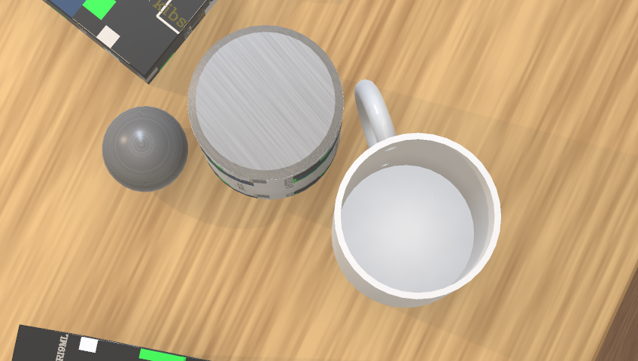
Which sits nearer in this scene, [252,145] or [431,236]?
[252,145]

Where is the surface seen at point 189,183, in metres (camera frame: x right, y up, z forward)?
(-0.068, -0.001, 0.996)

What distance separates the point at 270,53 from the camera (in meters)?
0.892

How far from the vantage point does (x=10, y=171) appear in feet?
3.270

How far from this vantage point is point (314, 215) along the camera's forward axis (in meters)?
0.995

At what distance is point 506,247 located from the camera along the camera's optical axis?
3.261ft

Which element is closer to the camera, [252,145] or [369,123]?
[252,145]

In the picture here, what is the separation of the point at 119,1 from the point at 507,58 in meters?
0.207

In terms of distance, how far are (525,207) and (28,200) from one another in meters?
0.262

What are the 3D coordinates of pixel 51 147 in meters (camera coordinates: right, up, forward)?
(-0.141, 0.018, 0.998)

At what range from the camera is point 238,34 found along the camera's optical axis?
2.936 ft

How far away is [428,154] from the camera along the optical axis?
0.936m

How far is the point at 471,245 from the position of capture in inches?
38.97

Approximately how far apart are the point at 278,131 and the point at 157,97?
132 mm

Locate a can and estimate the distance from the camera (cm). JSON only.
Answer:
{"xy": [266, 110], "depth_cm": 89.0}

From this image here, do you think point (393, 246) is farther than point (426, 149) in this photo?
Yes

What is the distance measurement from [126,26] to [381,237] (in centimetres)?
17.2

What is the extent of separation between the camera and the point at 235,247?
3.258ft
